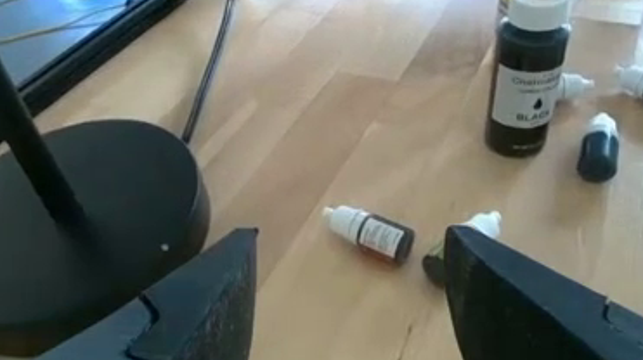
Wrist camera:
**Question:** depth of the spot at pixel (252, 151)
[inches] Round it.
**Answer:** That's 14 in.

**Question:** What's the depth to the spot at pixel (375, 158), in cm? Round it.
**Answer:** It's 34 cm away.

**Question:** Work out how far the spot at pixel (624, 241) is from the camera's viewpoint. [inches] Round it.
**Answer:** 11 in, roughly.

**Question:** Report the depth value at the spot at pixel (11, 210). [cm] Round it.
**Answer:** It's roughly 30 cm from the lens.

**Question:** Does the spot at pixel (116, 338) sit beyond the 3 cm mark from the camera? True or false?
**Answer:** True.

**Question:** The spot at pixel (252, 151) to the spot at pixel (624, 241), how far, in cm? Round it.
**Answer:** Just about 21 cm.

